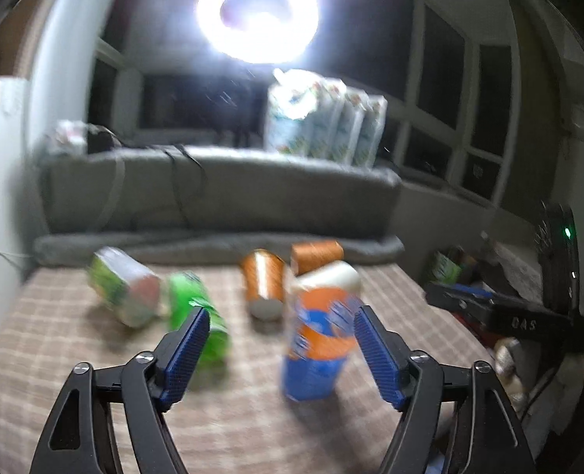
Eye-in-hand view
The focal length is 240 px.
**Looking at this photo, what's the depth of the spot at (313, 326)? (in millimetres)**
174 mm.

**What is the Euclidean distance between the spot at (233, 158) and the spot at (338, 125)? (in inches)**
13 in.

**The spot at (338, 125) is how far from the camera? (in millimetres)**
576 mm.

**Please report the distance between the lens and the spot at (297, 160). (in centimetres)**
47 cm.

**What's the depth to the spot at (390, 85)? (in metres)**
1.19 m.

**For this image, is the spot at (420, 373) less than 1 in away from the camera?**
No.

